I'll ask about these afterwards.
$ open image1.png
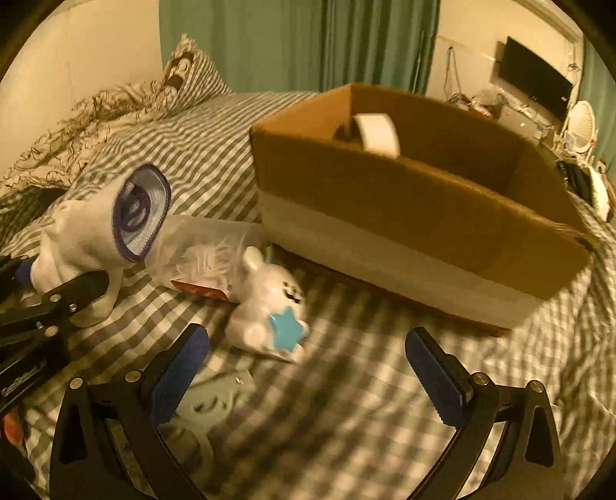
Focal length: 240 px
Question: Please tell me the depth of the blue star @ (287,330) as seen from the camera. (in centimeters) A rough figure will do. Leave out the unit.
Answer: 13

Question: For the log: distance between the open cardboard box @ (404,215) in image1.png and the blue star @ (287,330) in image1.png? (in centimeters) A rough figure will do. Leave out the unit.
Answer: 9

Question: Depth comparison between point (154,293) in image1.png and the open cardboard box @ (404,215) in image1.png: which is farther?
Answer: point (154,293) in image1.png

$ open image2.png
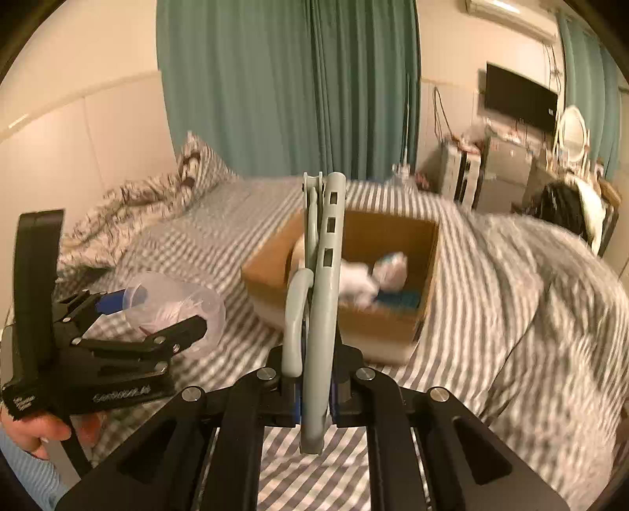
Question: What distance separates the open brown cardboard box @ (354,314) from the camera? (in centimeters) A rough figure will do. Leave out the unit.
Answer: 22

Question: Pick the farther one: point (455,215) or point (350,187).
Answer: point (350,187)

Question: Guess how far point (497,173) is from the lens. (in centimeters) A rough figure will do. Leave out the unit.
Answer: 128

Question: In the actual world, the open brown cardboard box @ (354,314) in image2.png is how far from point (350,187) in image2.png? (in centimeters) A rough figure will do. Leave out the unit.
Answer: 50

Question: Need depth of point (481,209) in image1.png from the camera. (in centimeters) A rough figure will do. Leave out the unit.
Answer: 8

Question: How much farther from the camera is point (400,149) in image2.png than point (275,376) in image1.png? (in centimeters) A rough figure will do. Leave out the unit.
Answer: 176

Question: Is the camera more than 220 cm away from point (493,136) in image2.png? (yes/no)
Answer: No

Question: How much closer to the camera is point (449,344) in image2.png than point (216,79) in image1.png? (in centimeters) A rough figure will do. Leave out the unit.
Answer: 23

